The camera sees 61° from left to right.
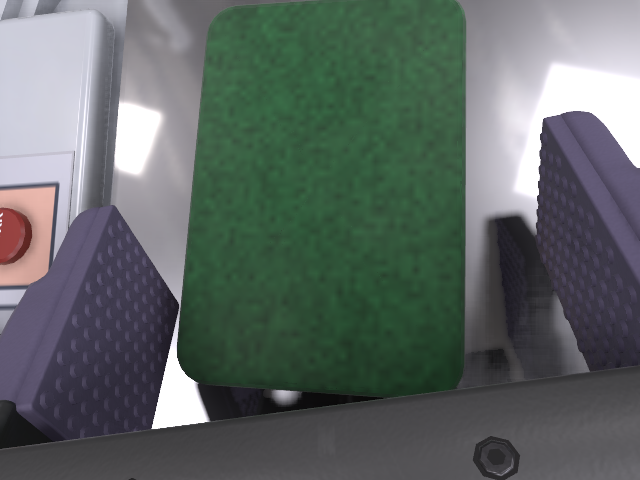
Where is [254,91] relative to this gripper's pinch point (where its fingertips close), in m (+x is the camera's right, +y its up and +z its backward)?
(-0.019, 0.033, -0.002)

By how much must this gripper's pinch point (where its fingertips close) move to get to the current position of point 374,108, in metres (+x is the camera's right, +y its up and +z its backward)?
(0.009, 0.027, 0.005)

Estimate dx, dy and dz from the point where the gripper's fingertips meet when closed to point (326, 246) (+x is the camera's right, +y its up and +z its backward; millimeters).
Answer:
(-2, -5, 8)

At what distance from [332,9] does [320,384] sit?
0.089m

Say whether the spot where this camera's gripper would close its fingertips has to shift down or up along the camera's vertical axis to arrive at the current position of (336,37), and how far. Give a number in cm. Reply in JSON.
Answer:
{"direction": "up", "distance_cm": 4.5}

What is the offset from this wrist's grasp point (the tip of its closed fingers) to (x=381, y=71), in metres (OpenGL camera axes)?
(0.011, 0.036, 0.003)

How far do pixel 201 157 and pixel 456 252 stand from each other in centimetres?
6.4

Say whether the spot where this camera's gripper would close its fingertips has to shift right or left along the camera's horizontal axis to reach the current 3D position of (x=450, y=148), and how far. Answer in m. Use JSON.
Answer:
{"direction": "right", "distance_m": 0.026}

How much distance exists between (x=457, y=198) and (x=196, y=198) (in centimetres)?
6.1

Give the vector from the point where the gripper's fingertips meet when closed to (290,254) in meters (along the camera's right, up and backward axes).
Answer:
(-0.010, -0.007, 0.007)

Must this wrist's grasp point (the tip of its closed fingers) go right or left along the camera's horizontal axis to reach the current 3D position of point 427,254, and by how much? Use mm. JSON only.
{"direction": "right", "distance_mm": 20}

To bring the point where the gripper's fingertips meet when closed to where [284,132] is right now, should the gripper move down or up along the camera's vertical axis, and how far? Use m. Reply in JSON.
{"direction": "up", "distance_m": 0.022}

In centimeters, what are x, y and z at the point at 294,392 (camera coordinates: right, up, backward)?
(-0.7, -4.2, -15.0)

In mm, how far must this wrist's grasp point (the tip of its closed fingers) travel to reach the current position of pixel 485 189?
48

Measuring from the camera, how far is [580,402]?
0.061 metres

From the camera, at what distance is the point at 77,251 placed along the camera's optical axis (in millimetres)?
115

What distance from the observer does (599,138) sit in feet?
0.332

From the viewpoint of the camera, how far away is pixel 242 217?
12.8 centimetres

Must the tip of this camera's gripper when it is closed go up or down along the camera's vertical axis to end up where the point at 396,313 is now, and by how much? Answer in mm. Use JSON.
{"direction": "down", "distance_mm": 20}

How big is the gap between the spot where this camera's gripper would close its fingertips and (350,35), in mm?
46
